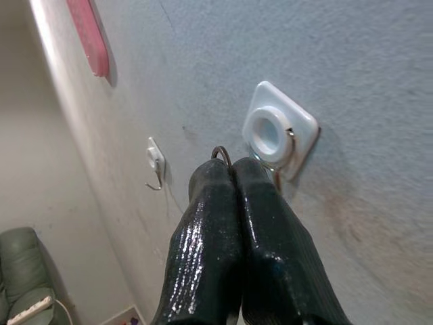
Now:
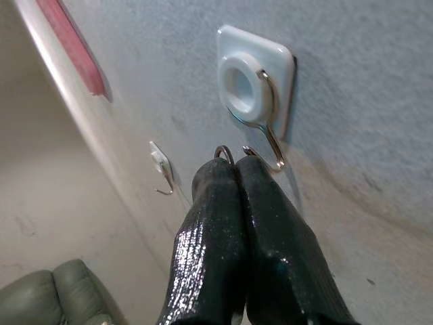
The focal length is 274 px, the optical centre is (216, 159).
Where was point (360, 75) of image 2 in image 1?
[367, 160]
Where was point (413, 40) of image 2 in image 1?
[409, 154]
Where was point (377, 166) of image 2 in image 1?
[362, 224]
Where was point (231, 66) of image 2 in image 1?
[264, 116]
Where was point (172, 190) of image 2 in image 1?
[160, 186]
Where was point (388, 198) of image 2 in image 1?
[363, 248]
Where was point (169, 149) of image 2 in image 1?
[169, 151]
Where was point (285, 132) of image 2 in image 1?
[294, 177]
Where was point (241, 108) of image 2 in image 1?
[263, 150]
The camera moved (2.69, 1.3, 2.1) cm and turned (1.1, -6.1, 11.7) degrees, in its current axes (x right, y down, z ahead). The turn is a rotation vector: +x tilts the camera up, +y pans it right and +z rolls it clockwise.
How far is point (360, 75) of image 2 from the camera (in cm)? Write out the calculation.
Same point in image 1: (367, 160)
Lens distortion: small
Without the rotation = (367, 160) rotated by (-1.1, 6.1, -11.7) degrees = (405, 130)
Shift in y = 130 - 75 = 55 px
Pixels from centre = 130 - 159 = -29 px
Depth = (focal length * move down - pixels from centre * move ahead) / shift = (274 * 1.3 - (-29) * 2.1) / 55 = (356.2 - (-60.9)) / 55 = 417.1 / 55 = 7.6 cm
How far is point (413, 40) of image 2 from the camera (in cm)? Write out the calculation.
Same point in image 1: (409, 154)
Lens distortion: small
Without the rotation = (409, 154) rotated by (-1.1, 6.1, -11.7) degrees = (451, 114)
Shift in y = 114 - 40 = 74 px
Pixels from centre = 114 - 159 = -45 px
Depth = (focal length * move down - pixels from centre * move ahead) / shift = (274 * 1.3 - (-45) * 2.1) / 74 = (356.2 - (-94.5)) / 74 = 450.7 / 74 = 6.1 cm
